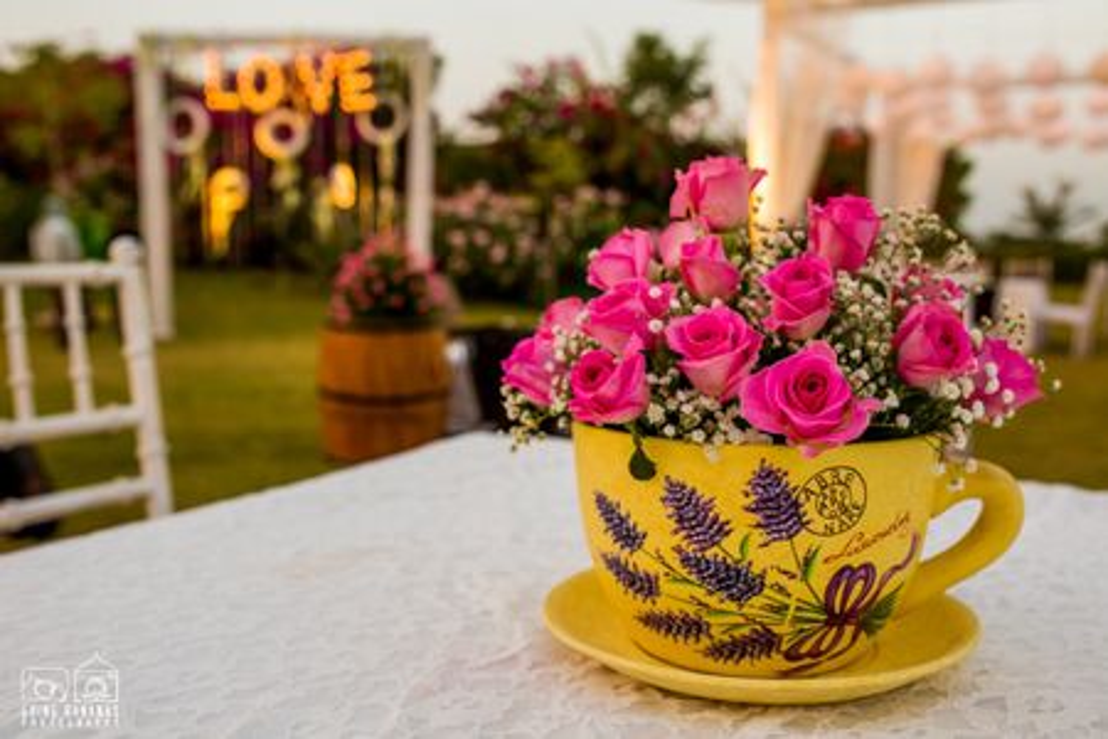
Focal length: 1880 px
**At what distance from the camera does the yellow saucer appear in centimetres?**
85.3 cm

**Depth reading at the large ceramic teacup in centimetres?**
84.2 cm

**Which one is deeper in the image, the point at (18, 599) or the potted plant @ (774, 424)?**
The point at (18, 599)

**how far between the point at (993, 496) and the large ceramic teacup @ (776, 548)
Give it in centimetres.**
13.8 cm

